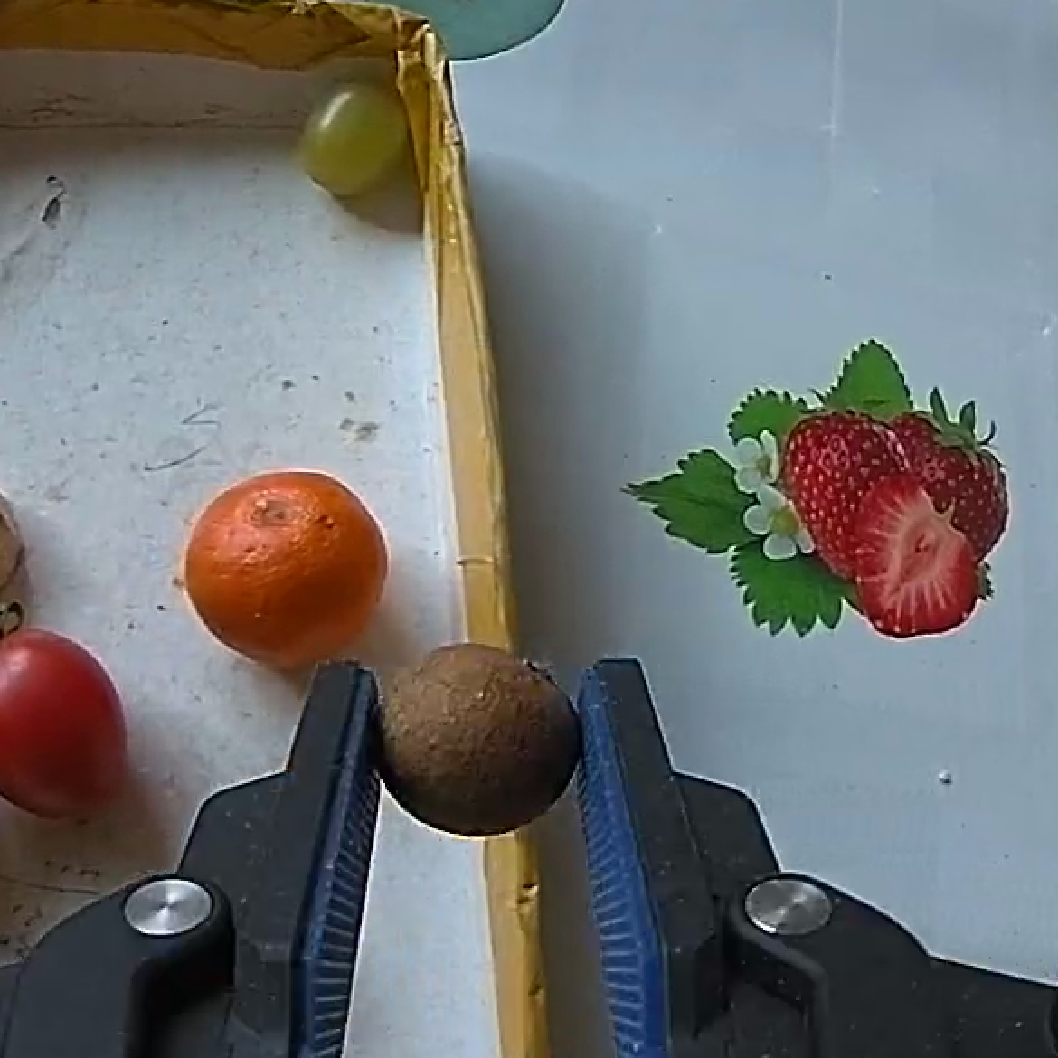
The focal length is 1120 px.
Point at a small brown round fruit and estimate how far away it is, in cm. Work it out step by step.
Position in the image: (483, 735)
Endpoints: (480, 646), (480, 834)
Size in pixels = 834 - 646 = 188 px
Real size ~ 2.0 cm
Distance = focal length * real size / size in pixels = 1120 * 2.0 / 188 = 11.9 cm
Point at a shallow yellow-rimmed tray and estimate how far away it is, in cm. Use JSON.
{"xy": [20, 212], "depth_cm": 24.3}
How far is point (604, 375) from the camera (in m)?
0.249
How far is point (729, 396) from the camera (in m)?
0.251
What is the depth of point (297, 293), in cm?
24.4
